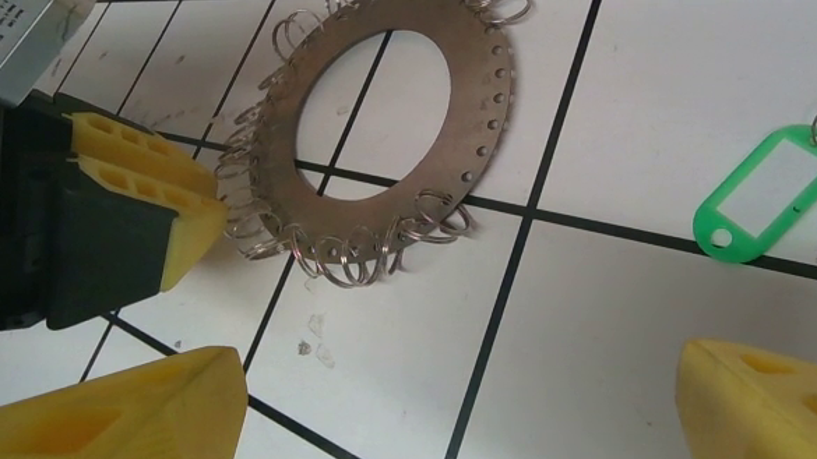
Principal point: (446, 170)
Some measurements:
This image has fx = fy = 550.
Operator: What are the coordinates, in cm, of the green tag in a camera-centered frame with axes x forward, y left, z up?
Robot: (16.2, -10.1, 0.0)
